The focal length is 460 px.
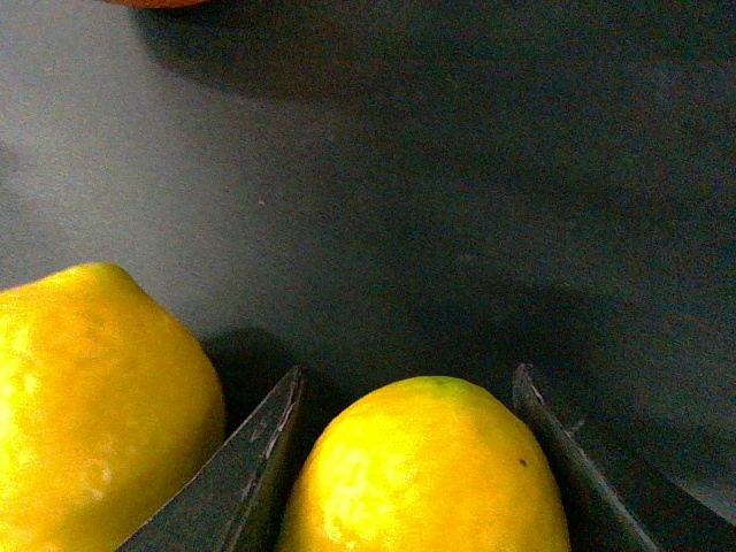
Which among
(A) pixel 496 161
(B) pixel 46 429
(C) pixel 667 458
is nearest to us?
(B) pixel 46 429

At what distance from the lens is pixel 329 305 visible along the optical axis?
0.407ft

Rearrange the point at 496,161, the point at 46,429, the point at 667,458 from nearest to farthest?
the point at 46,429
the point at 667,458
the point at 496,161

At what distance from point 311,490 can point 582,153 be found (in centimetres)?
11.2

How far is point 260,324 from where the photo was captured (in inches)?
4.91

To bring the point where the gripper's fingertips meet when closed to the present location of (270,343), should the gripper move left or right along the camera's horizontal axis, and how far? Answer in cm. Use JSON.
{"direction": "left", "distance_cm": 3.4}

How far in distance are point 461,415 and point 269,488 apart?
0.03 meters

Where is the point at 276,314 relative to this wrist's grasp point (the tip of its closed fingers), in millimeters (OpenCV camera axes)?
(-33, -13, 24)

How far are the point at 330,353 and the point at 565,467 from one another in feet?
0.21

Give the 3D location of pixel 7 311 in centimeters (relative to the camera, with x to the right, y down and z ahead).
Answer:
(-6.0, 0.5, 7.6)

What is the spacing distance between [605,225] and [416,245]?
0.05 m

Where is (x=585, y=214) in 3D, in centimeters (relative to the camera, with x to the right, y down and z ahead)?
(5.9, -1.8, 12.3)

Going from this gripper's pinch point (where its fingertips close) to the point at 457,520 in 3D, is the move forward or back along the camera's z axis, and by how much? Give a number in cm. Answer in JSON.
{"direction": "back", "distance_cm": 3.6}

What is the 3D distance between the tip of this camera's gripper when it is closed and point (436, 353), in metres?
0.02

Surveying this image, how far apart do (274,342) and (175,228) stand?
0.154ft

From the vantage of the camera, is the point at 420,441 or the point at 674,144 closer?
the point at 420,441

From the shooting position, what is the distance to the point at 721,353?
0.11m

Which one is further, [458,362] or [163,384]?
[458,362]

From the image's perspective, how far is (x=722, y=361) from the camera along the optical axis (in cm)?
11.0

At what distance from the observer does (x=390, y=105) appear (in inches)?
5.39

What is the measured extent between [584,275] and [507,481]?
0.227 feet

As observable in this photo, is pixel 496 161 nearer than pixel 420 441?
No

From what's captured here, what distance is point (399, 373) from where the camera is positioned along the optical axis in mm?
118

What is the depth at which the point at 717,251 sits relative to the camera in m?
0.12

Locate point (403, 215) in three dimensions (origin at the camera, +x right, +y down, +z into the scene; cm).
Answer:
(1.0, -1.8, 12.8)

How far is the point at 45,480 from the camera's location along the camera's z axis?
6.7 cm

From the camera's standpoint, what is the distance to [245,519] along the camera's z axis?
64 mm
